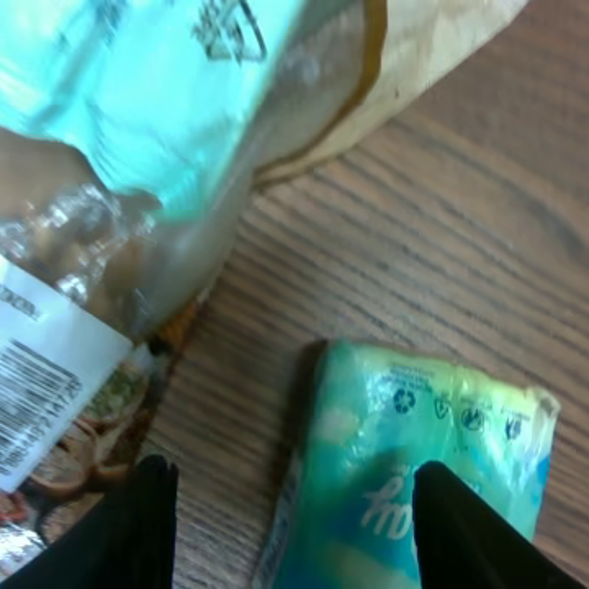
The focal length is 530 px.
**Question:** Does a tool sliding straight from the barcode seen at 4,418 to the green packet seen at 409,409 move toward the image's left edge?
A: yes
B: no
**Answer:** B

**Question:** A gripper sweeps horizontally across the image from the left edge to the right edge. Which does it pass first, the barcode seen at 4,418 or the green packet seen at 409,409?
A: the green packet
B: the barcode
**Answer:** B

